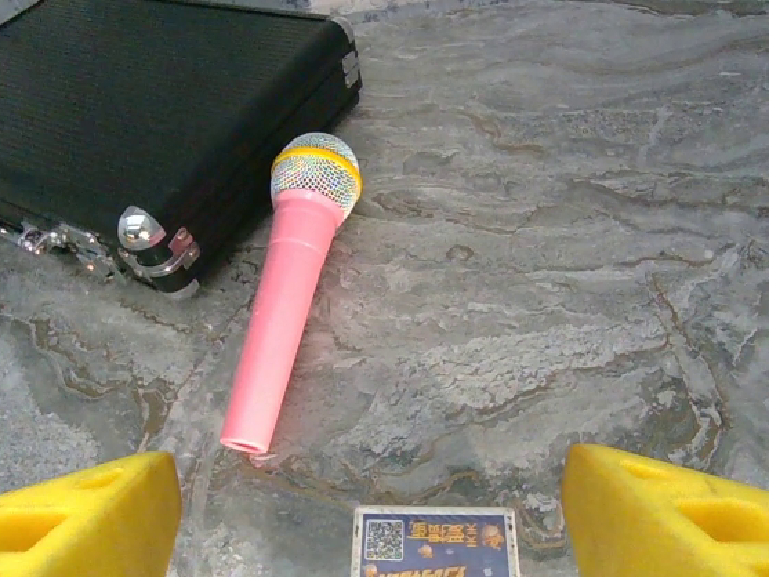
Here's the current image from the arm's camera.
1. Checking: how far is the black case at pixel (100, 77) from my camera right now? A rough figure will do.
roughly 0.34 meters
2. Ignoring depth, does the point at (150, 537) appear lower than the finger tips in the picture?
yes
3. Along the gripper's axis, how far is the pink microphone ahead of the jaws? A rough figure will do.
roughly 0.16 meters
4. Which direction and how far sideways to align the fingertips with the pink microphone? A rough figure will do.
left: 0.04 meters
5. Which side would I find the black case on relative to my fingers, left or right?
left
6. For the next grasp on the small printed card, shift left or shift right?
right
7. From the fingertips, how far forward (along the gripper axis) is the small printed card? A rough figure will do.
roughly 0.06 meters
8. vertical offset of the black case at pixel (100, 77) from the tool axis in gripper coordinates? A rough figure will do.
up: 0.04 meters
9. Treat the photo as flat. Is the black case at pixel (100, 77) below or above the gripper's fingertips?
above
